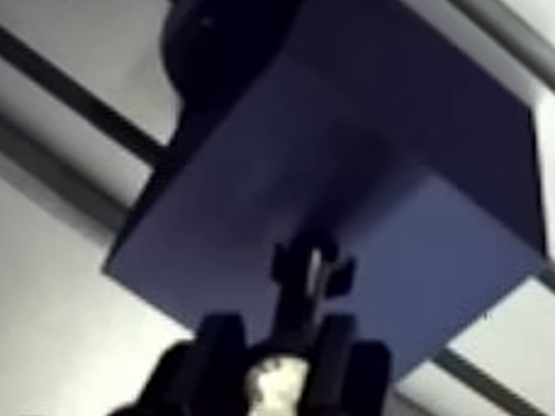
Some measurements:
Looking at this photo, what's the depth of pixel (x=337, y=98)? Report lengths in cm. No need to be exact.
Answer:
19cm.
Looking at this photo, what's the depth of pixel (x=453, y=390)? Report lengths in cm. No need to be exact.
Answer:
32cm.
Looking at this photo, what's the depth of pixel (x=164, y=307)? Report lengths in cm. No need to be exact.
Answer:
23cm.
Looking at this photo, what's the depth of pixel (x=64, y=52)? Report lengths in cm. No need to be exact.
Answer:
27cm.
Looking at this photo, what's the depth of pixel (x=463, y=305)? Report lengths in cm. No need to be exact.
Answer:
21cm.
